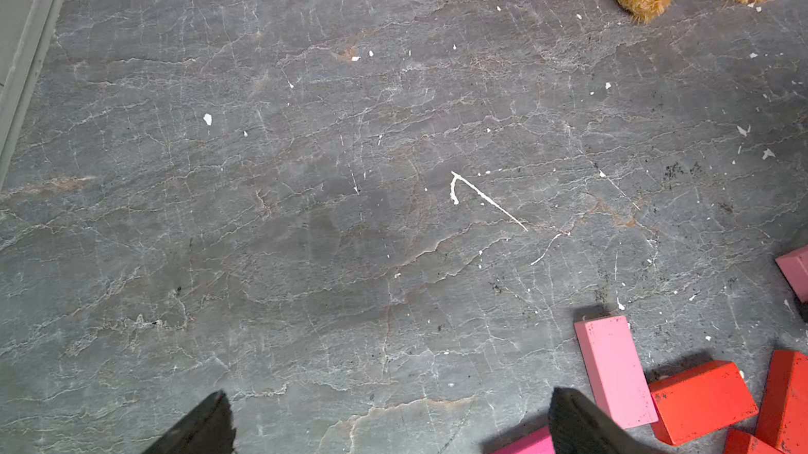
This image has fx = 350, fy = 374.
Prompt: What's the z-distance of the red block seen at x=703, y=398 from the camera?
1. 14 cm
2. 31 cm
3. 21 cm
Response: 3

Prompt: What length does the red block seen at x=703, y=398 have?
1. 11 cm
2. 3 cm
3. 6 cm
4. 2 cm
Response: 3

